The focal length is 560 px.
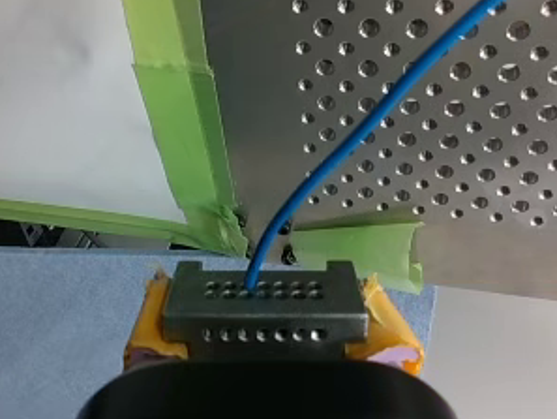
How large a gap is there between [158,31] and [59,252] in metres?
0.214

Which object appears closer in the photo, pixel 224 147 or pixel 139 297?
pixel 224 147

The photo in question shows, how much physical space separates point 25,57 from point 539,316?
1.587ft

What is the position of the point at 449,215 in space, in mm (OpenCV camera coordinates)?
(97, 3, 328)

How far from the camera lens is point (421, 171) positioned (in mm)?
309

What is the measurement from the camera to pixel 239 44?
277 millimetres

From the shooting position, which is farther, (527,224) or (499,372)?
(499,372)

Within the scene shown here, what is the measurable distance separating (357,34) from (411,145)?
0.069 meters

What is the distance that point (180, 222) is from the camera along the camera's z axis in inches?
15.70

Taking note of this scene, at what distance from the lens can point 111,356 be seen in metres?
0.480

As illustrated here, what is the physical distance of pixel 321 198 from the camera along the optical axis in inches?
13.44

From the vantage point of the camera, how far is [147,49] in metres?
0.292

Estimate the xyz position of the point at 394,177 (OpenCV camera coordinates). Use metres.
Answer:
(0.064, -0.018, 0.316)

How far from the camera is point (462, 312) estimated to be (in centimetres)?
57.4

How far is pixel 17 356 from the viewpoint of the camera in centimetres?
49.1

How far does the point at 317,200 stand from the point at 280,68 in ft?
0.309

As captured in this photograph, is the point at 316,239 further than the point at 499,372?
No

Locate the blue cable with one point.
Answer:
[370,123]
